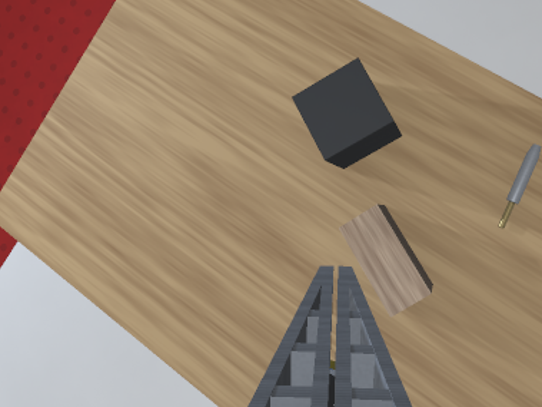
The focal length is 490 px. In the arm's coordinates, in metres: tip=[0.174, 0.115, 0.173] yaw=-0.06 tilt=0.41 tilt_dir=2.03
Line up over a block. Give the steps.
Block: pixel (386, 260)
Where the gripper would land: (399, 245)
Error right in the image ≈ -0.007 m
Error up in the image ≈ -0.009 m
Image right, in the arm's axes = (cos(yaw), sin(yaw)) = (cos(-0.06), sin(-0.06)) = (0.998, -0.060)
Image up, in the arm's axes = (-sin(yaw), cos(yaw)) = (0.060, 0.998)
Move = error right * image right + error up * image up = -0.007 * (0.998, -0.060) + (-0.009) * (0.060, 0.998) = (-0.008, -0.009) m
Goal = tip + move = (0.174, 0.115) + (-0.008, -0.009) = (0.166, 0.106) m
Length of the move = sqrt((-0.008)^2 + (-0.009)^2) = 0.012 m
Lined up before moving (within 0.02 m)? 0.012 < 0.02, so yes
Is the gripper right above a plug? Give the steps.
Plug: pixel (521, 182)
Where the gripper would land: (399, 245)
Error right in the image ≈ 0.072 m
Error up in the image ≈ 0.039 m
Image right, in the arm's axes = (cos(yaw), sin(yaw)) = (cos(-0.06), sin(-0.06)) = (0.998, -0.060)
Image up, in the arm's axes = (-sin(yaw), cos(yaw)) = (0.060, 0.998)
Move = error right * image right + error up * image up = 0.072 * (0.998, -0.060) + 0.039 * (0.060, 0.998) = (0.074, 0.035) m
Goal = tip + move = (0.174, 0.115) + (0.074, 0.035) = (0.248, 0.150) m
Length of the move = sqrt(0.074^2 + 0.035^2) = 0.082 m
Lined up (within 0.02 m)? 0.082 >= 0.02, so no
